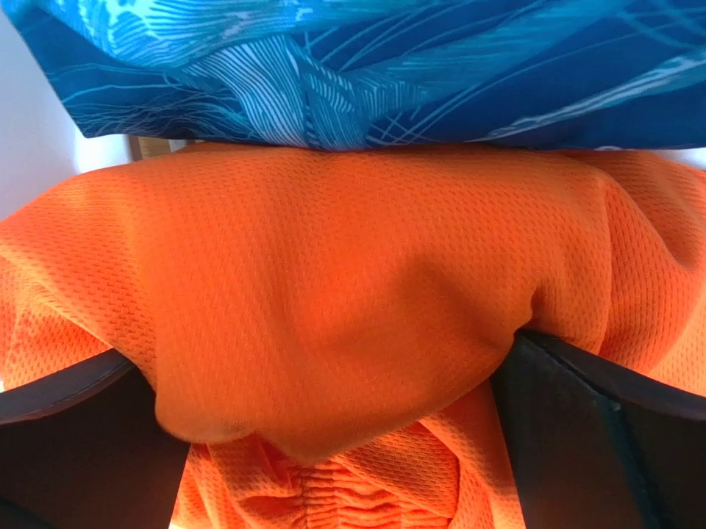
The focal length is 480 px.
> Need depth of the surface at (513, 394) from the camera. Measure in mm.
Roughly 120 mm.
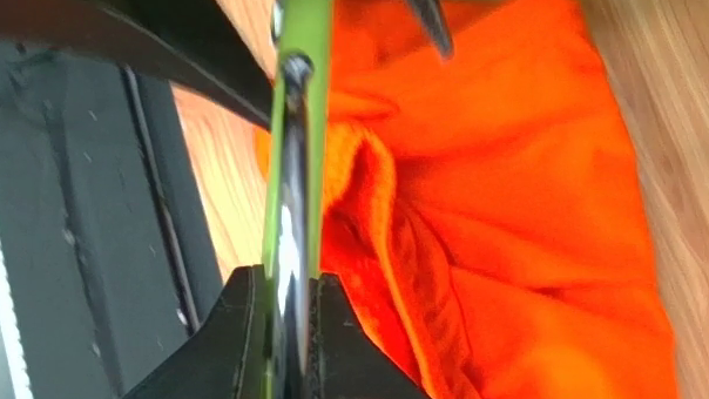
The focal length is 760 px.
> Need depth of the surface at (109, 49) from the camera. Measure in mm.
Roughly 165 mm.
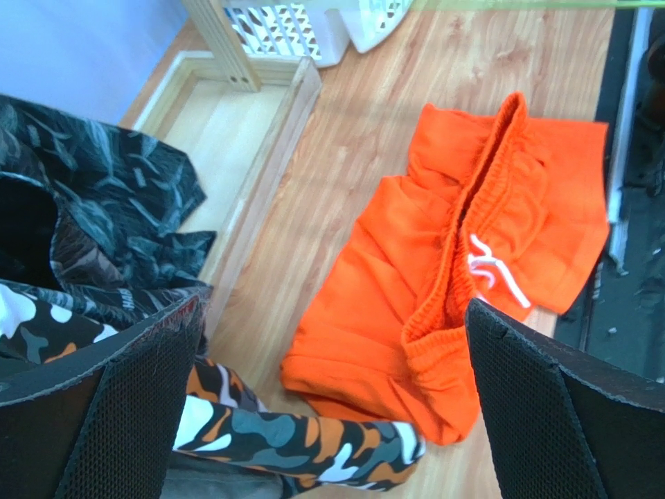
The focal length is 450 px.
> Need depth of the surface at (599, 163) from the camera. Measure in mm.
Roughly 506 mm.
